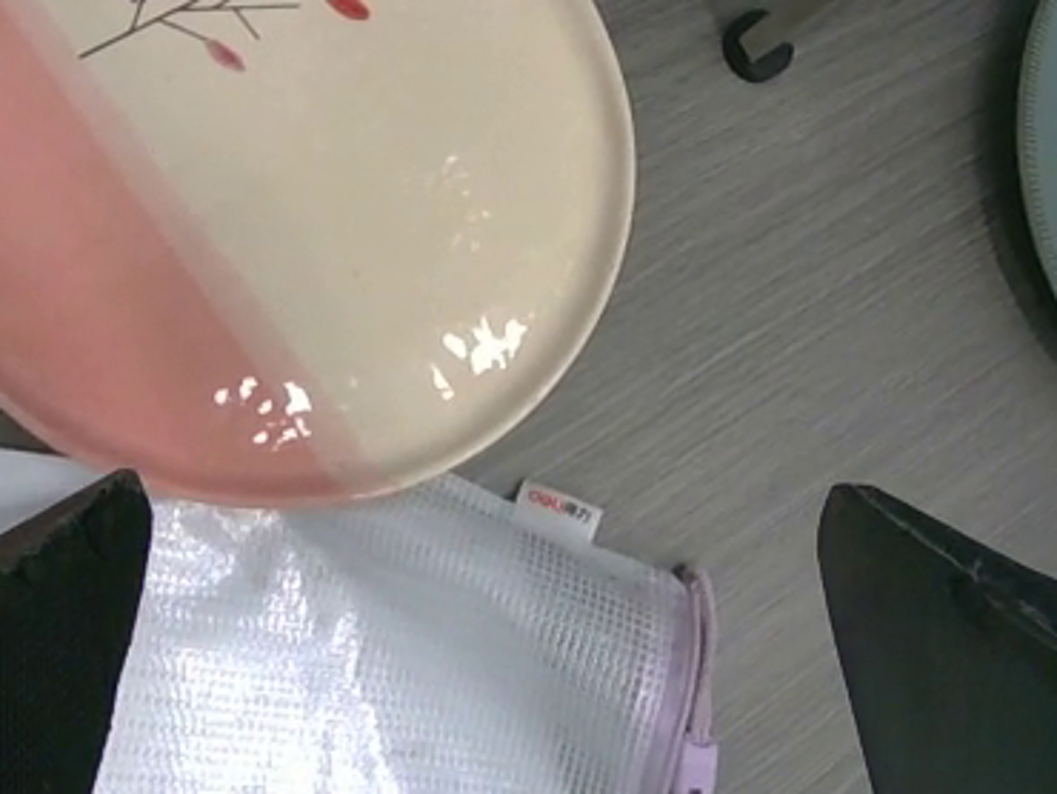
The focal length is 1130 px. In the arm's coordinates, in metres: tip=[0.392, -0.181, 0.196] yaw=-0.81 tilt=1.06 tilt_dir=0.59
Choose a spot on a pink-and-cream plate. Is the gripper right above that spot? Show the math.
Pink-and-cream plate: at (247, 115)
Spot straight below the gripper: (320, 522)
Error right in the picture ≈ -0.024 m
Error up in the picture ≈ 0.115 m
Picture right, in the arm's axes = (cos(yaw), sin(yaw)) = (cos(-0.81), sin(-0.81)) = (0.689, -0.724)
Picture up, in the arm's axes = (-sin(yaw), cos(yaw)) = (0.724, 0.689)
Move = error right × picture right + error up × picture up = -0.024 × (0.689, -0.724) + 0.115 × (0.724, 0.689) = (0.067, 0.097) m
Goal = tip + move = (0.392, -0.181) + (0.067, 0.097) = (0.459, -0.084) m
Length of the move = √(0.067² + 0.097²) = 0.118 m
Lined up (within 0.02 m)? 0.118 ≥ 0.02, so no
